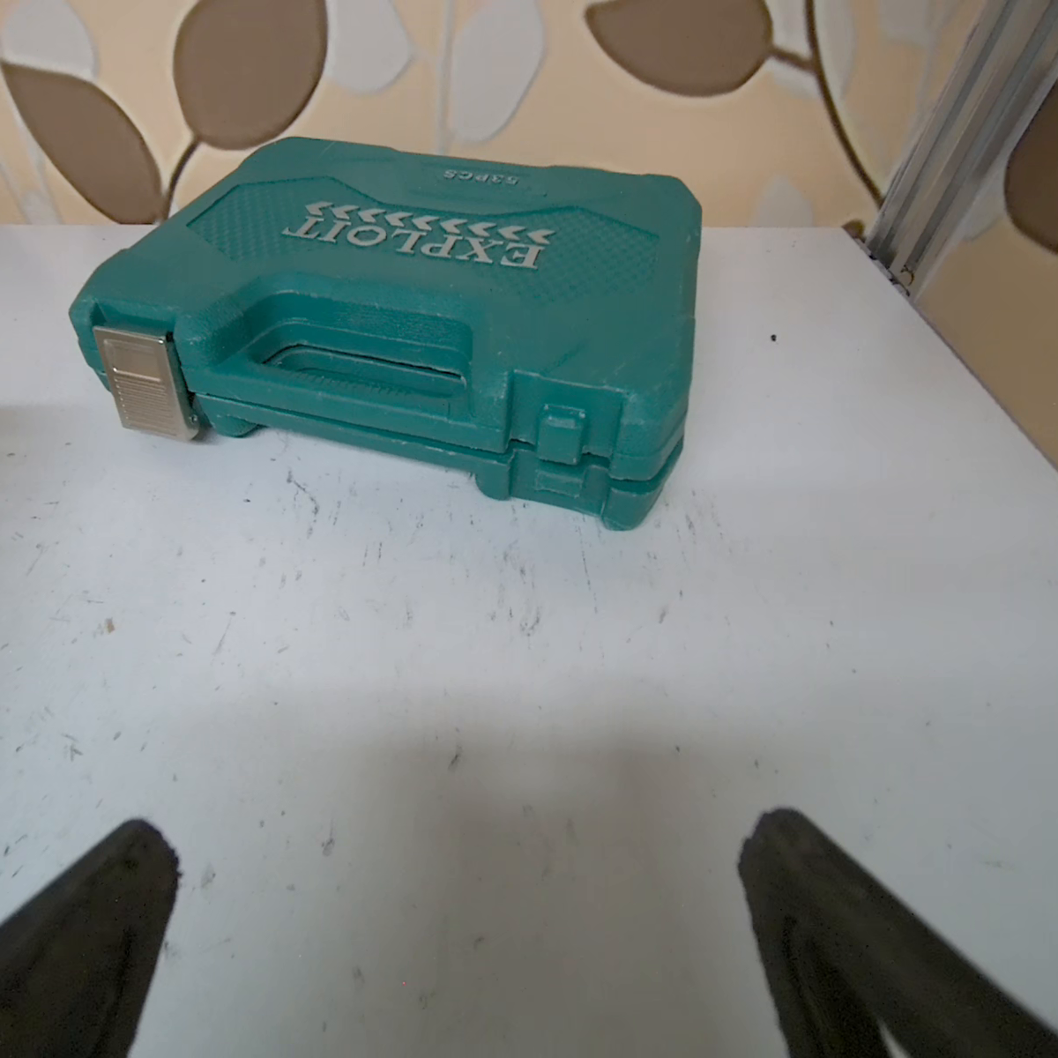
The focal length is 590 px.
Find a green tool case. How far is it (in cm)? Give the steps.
Pixel: (438, 310)
Edges: (79, 293), (691, 357)
Apparent span = √((691 - 79)² + (357 - 293)²) = 615 px
Physical span ≈ 23.0 cm
Distance from the camera = focal length × physical span / apparent span = 590 × 23.0 / 615 = 22.1 cm
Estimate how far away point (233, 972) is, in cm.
14.3
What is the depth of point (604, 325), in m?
0.21
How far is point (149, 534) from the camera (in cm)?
22.7
